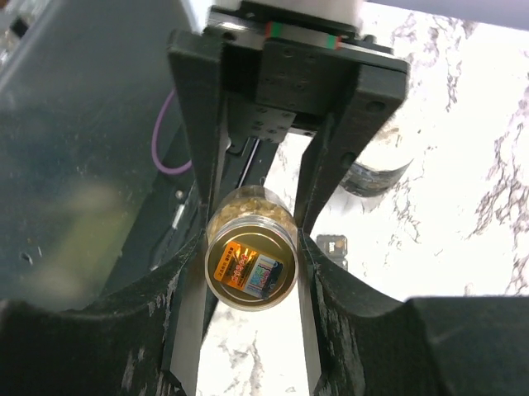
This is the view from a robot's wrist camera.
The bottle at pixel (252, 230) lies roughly 0.02 m from the fingertips.
